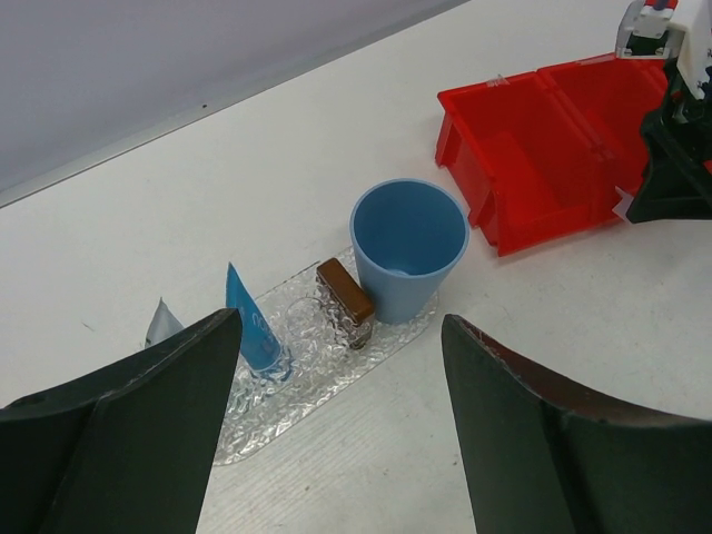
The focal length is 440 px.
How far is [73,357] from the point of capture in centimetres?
40.6

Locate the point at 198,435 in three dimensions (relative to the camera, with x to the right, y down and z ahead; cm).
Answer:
(-4.0, 4.2, 11.1)

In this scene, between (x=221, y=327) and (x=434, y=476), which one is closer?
(x=221, y=327)

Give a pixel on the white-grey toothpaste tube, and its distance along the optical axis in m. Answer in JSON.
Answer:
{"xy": [164, 325], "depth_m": 0.245}

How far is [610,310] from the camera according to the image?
43.4cm

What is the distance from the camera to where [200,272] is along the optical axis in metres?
0.448

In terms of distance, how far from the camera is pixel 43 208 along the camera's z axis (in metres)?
0.480

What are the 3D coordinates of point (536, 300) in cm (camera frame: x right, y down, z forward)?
(18.4, 2.9, 43.8)

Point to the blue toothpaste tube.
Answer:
(247, 322)

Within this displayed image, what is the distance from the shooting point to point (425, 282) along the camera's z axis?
31.1 cm

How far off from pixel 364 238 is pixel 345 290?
4.7 centimetres

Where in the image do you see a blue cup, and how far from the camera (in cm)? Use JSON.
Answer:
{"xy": [408, 250], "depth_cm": 41.1}

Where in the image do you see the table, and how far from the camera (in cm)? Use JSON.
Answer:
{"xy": [555, 334], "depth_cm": 42.2}

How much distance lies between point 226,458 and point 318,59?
521 millimetres

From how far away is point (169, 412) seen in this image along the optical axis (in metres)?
0.093

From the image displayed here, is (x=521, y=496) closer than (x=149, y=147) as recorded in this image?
Yes

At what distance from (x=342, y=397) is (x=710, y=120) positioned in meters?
0.352

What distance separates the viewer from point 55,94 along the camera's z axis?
46.7cm

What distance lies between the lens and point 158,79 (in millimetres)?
522

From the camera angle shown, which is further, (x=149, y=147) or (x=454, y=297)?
(x=149, y=147)

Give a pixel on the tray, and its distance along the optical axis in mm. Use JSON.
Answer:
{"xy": [300, 389], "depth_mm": 391}

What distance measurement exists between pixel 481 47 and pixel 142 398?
2.200 ft

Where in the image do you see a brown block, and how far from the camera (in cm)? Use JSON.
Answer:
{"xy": [345, 300], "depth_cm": 34.7}
